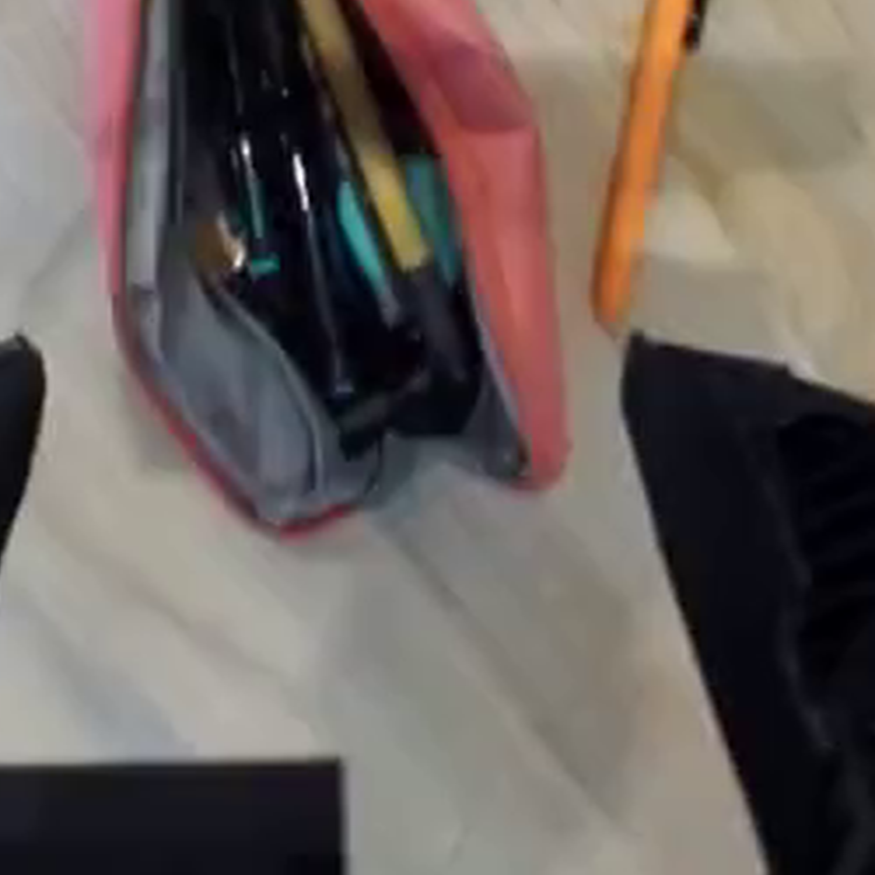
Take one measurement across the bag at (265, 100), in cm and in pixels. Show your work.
True size: about 9.5 cm
Endpoints: (92, 116), (514, 79)
Size in the image = sqrt((514 - 92)^2 + (116 - 79)^2) = 424 px
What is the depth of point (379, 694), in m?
0.40
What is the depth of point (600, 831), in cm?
41.0
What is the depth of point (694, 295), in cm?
38.0
